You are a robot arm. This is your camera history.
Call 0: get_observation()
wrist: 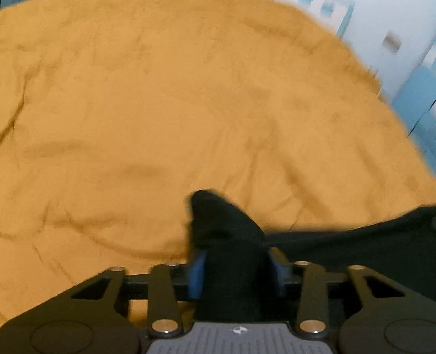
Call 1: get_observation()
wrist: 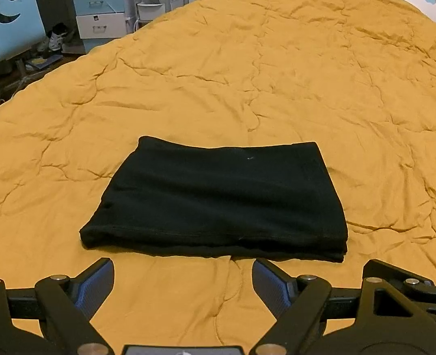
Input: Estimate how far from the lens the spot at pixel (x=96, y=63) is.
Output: The depth of the spot at pixel (x=96, y=63) is 64.9 cm.
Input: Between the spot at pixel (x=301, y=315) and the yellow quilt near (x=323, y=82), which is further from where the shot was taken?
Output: Checking the yellow quilt near (x=323, y=82) against the spot at pixel (x=301, y=315), the farther from the camera turns out to be the yellow quilt near (x=323, y=82).
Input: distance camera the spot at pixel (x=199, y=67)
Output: The image puts the spot at pixel (x=199, y=67) at a depth of 70.8 cm.
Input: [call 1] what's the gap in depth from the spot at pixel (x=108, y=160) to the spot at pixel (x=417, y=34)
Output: The difference in camera distance, the spot at pixel (x=417, y=34) minus the spot at pixel (x=108, y=160), is 66.6 cm.
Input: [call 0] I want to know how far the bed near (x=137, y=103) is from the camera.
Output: The scene depth at the bed near (x=137, y=103) is 28.5 cm.
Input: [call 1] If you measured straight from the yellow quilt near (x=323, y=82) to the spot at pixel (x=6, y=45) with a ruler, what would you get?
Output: A straight line from the yellow quilt near (x=323, y=82) to the spot at pixel (x=6, y=45) would be 187.9 cm long.
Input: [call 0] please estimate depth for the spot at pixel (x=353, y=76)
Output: Looking through the camera, the spot at pixel (x=353, y=76) is about 102.9 cm away.
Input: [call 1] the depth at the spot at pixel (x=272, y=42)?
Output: The range from the camera to the spot at pixel (x=272, y=42) is 91.8 cm.
